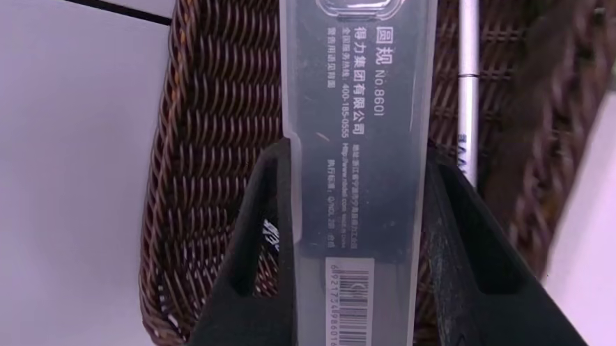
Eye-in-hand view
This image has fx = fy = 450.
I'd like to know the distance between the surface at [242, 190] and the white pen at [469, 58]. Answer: I'd say 16.0 centimetres.
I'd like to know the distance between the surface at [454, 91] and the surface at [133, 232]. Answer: I'd say 20.4 centimetres.
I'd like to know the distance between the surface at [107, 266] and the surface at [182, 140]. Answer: I'd say 8.6 centimetres.
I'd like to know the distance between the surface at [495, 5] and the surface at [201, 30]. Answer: I'd say 15.9 centimetres.
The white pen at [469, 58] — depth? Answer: Close to 24.2 centimetres.
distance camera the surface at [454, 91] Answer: Depth: 25.4 centimetres.
